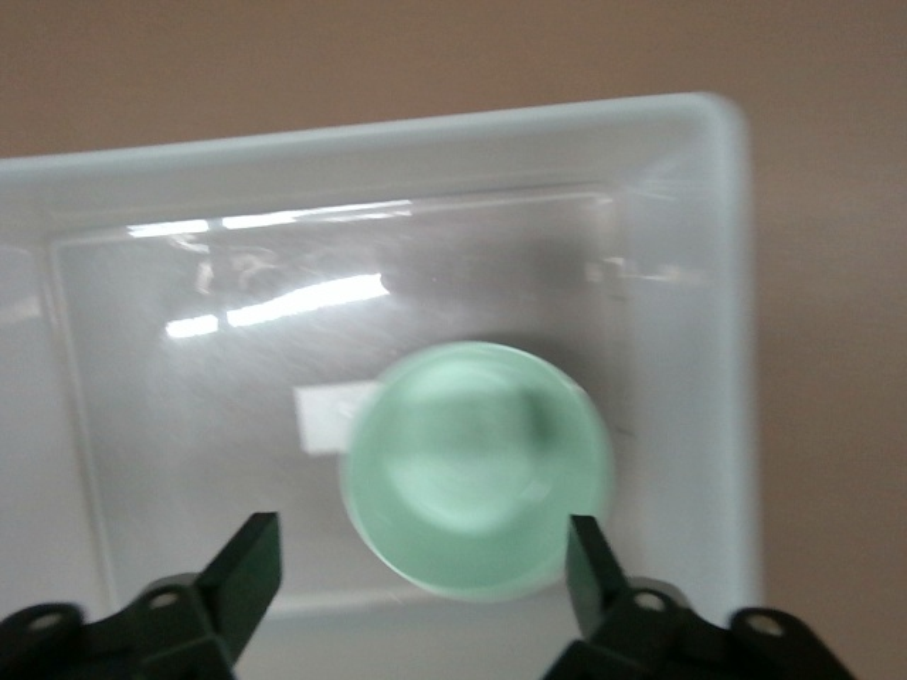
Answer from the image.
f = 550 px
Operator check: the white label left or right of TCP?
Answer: From what I can see, left.
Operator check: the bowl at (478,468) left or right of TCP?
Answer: From what I can see, right.
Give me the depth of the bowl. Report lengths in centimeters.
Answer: The bowl sits about 29.9 centimetres away.
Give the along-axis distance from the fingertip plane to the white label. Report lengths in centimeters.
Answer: Still 13.1 centimetres.
